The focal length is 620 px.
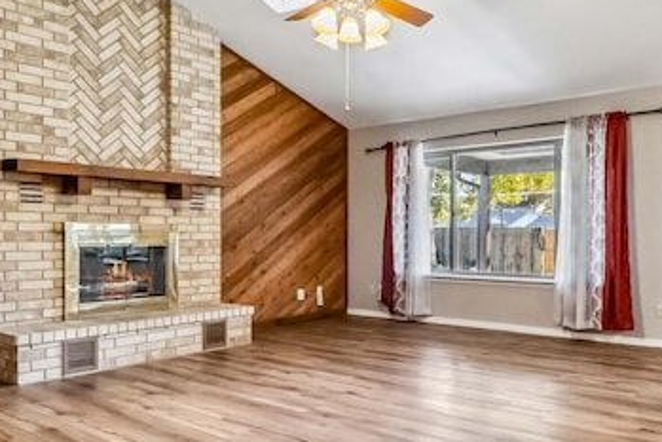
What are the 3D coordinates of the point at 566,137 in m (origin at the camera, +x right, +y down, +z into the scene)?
(2.27, -0.81, 5.77)

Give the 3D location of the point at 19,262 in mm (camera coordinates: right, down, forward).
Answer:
(-2254, 325, 5020)

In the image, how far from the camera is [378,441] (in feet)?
9.96

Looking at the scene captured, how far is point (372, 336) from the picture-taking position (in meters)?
6.17

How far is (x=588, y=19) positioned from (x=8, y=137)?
175 inches

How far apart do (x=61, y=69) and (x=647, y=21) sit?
179 inches

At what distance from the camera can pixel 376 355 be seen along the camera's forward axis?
17.1 ft

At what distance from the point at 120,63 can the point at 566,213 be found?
4.19 metres

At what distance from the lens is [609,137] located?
17.8ft

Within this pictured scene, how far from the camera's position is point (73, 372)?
15.7 ft

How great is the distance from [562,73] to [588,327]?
2356 mm

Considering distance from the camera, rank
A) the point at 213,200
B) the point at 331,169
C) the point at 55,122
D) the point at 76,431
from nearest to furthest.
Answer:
1. the point at 76,431
2. the point at 55,122
3. the point at 213,200
4. the point at 331,169

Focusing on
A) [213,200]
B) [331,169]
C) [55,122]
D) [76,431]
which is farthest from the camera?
[331,169]

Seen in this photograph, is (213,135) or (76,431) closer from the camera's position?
(76,431)

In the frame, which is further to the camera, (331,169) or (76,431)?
(331,169)

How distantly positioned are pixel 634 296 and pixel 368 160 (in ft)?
11.8

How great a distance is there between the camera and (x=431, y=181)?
23.9ft

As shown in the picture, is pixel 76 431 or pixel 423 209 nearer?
pixel 76 431

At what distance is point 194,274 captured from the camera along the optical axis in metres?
5.99

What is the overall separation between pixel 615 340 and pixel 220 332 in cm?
363

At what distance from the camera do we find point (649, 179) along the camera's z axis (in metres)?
5.28

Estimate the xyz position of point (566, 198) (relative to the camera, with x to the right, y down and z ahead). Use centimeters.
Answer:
(228, -23, 576)

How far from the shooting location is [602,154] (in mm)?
5467
